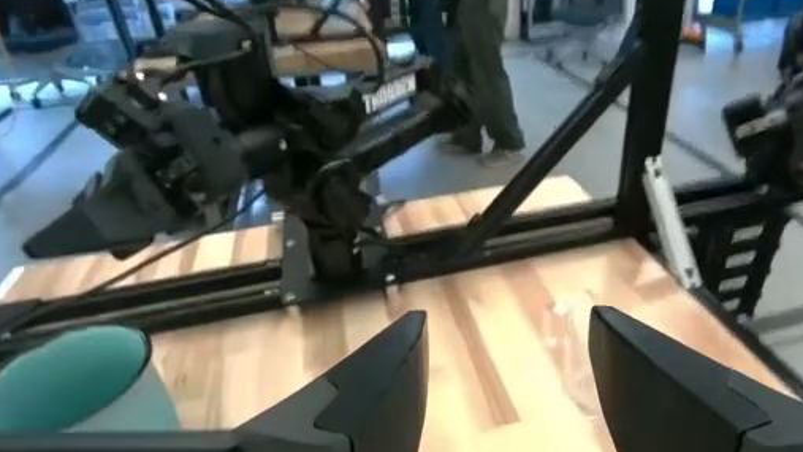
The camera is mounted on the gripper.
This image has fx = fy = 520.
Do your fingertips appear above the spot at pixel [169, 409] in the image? yes
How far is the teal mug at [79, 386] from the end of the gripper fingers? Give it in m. 0.403 metres
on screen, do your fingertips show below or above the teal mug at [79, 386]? above
